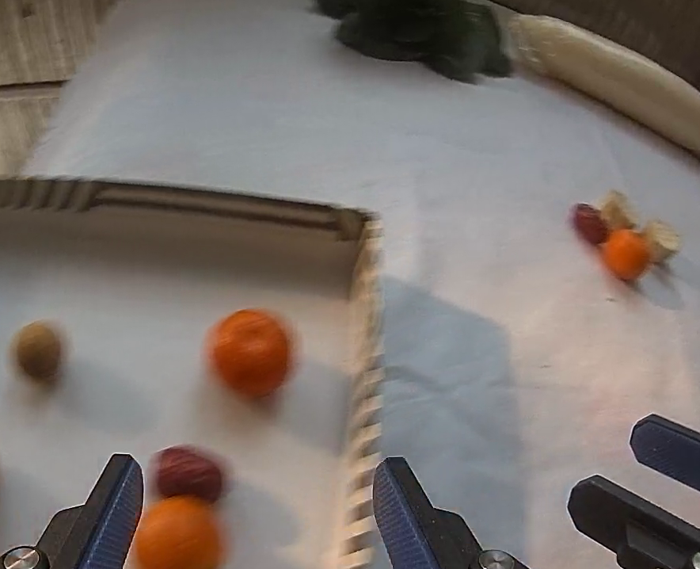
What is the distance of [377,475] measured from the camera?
11.5 cm

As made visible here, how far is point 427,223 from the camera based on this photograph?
0.884 feet

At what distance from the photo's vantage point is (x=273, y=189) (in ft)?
0.860

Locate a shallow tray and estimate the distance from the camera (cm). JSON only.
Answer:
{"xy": [366, 326], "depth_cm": 19.4}

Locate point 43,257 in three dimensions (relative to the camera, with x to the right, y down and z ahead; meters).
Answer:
(-0.148, -0.018, 0.205)

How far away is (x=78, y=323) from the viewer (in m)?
0.190

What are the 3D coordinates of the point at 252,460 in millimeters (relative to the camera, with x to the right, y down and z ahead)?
(-36, 66, 173)

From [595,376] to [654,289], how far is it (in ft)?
0.348

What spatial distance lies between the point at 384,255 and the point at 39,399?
175 mm

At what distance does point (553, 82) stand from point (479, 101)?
0.434 feet

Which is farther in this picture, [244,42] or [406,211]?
[244,42]

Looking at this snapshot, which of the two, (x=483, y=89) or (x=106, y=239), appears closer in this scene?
(x=106, y=239)

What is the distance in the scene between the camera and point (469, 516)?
0.179 metres

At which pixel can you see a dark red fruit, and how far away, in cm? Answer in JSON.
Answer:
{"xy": [188, 472], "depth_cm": 14.8}

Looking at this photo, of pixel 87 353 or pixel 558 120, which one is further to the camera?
pixel 558 120

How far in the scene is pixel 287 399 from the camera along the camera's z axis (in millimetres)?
191

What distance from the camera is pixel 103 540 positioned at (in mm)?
75

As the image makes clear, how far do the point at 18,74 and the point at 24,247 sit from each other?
639mm

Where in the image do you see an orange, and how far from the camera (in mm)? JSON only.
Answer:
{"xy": [251, 351], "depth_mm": 170}

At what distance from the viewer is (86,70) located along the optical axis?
332 mm
